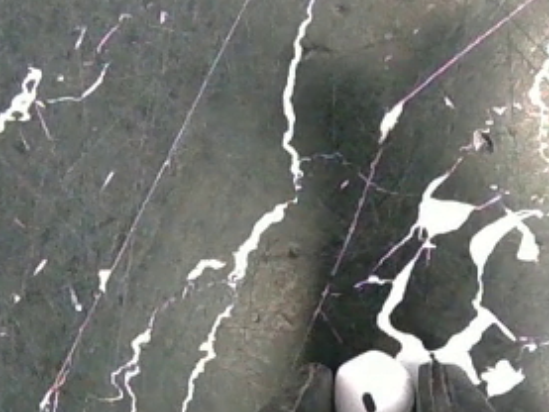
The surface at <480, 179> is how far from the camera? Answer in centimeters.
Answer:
14cm or so.
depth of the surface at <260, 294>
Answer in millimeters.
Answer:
Approximately 152mm.
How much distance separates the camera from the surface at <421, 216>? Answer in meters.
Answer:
The camera is 0.14m from the surface at <421, 216>.
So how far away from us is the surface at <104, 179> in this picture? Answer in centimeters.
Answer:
That's 15cm.
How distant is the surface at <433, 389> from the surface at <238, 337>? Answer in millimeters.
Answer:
About 47mm, straight-line.
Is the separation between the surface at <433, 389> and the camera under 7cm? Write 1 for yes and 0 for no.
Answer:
0
